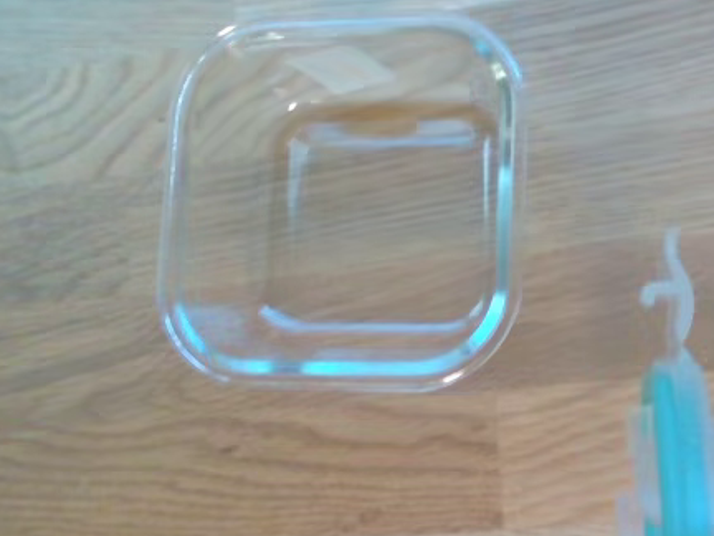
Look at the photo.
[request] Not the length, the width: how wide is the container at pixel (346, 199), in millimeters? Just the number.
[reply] 148
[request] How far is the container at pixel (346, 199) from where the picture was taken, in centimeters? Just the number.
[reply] 40.1
